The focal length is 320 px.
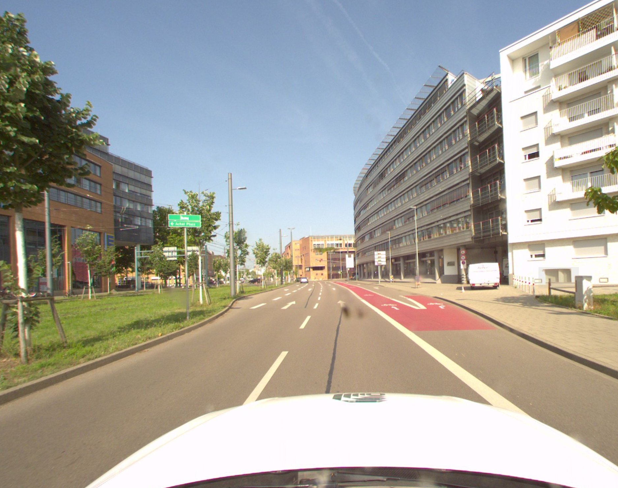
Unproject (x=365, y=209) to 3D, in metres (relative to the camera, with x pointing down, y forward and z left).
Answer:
(-7.85, 73.64, -13.20)

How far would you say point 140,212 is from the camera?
76221mm

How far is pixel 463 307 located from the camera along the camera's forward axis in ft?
44.8

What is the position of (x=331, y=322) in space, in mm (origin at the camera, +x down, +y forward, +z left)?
(2567, 10438, -793)

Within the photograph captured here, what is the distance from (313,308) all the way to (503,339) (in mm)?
10033

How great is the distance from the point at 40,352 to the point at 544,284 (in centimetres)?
3088

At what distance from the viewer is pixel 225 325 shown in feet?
34.9

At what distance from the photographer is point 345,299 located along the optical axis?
2145 cm

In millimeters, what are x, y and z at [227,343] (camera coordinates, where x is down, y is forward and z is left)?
(2317, 7700, 1846)

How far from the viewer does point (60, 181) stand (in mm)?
7253

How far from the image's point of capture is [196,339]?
8270 mm

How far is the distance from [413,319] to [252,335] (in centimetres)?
536

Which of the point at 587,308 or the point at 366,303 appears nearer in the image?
the point at 587,308

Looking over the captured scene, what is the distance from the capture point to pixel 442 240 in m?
37.0

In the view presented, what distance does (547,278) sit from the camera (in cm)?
2463

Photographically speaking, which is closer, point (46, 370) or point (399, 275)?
point (46, 370)

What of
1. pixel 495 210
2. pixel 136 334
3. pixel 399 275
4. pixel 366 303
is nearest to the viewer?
pixel 136 334

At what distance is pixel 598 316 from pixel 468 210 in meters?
26.3

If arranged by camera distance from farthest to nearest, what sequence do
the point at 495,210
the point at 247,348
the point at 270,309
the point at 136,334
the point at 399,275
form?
the point at 399,275
the point at 495,210
the point at 270,309
the point at 136,334
the point at 247,348

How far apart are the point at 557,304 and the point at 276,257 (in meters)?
43.4

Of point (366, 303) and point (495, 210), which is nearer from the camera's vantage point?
point (366, 303)

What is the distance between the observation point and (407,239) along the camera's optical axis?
48.1m

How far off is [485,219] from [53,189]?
34.6m
